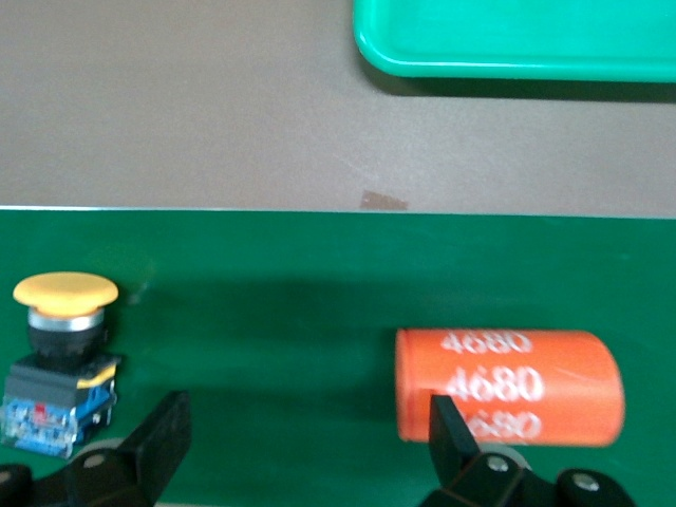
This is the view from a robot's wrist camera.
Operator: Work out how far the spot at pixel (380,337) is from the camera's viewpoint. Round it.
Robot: About 19 cm.
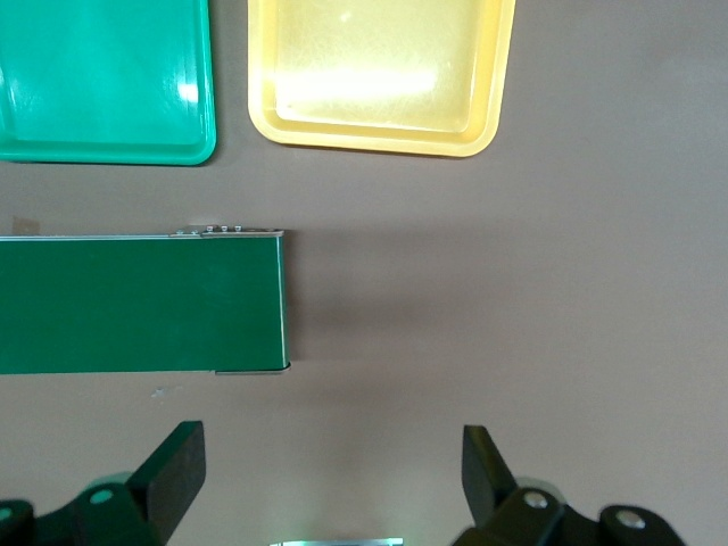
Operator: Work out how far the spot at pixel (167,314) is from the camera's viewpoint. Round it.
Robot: About 47 cm.
